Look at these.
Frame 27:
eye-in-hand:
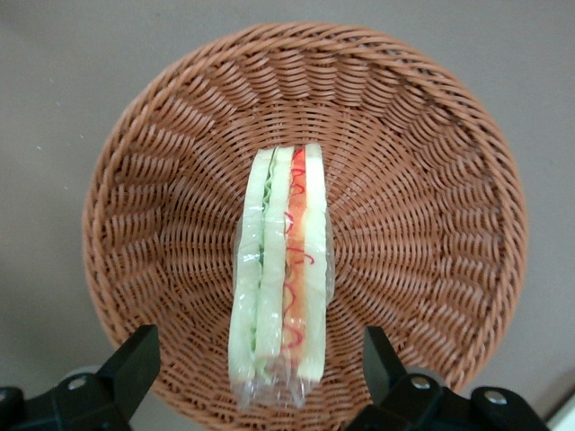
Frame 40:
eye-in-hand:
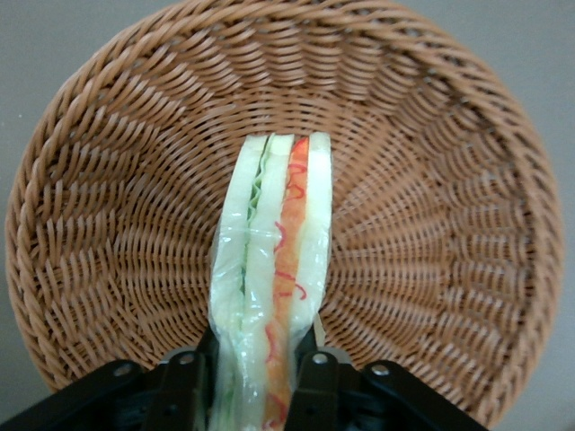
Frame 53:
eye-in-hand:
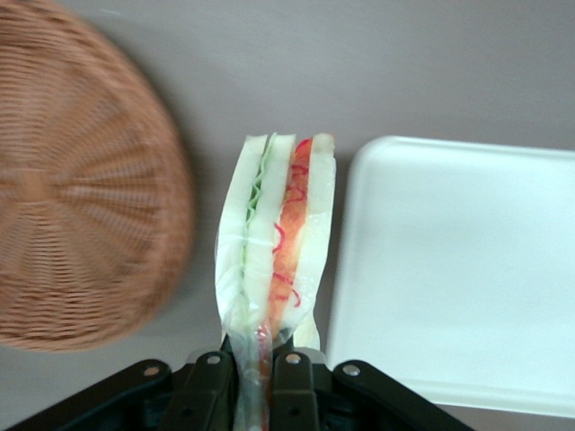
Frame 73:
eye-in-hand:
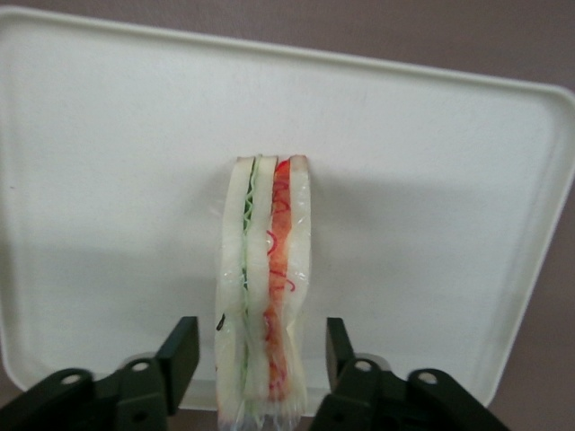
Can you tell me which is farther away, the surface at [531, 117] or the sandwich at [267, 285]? The surface at [531, 117].
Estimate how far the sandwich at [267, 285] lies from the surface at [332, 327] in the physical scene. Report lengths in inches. 1.8 in.
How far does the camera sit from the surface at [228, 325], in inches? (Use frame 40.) 5.3 in.
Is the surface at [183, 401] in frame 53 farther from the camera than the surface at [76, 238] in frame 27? No.
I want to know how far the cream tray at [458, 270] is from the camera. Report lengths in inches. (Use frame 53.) 12.7 in.
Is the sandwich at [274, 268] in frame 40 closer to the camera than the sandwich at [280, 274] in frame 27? Yes.
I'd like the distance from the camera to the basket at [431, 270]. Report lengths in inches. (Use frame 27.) 10.7 in.
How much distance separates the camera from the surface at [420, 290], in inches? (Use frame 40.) 9.0 in.
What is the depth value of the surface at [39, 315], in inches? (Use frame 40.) 7.5 in.
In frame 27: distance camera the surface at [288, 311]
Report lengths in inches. 6.8 in.
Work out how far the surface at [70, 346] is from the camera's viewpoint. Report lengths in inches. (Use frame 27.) 11.9 in.
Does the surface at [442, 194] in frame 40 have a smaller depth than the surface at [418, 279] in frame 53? Yes.
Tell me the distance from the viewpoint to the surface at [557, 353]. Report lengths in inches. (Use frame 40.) 10.1 in.
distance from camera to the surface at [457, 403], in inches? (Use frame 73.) 3.7 in.
